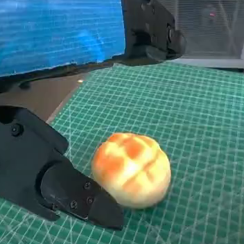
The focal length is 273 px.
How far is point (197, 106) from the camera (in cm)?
36.6
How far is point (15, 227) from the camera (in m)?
0.25
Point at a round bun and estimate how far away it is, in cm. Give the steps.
Position in the image: (131, 169)
Opposite edges: (104, 141), (164, 197)
Size in the image = √((164 - 104)² + (197 - 141)²) = 82 px
Real size ≈ 7.7 cm
Depth = focal length · real size / size in the image = 273 · 7.7 / 82 = 25.6 cm
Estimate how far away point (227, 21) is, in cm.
144.1
